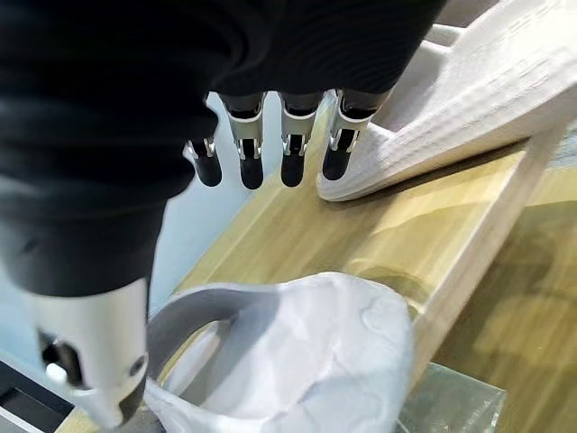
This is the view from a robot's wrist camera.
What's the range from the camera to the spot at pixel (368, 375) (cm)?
8.5 centimetres.
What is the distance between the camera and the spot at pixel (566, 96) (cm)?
10.4 centimetres.
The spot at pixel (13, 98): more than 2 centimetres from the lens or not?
Yes.
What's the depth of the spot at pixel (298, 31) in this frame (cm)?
5.8 centimetres.
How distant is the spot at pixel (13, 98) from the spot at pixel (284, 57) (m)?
0.050 metres.
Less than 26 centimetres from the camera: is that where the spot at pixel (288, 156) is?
Yes.
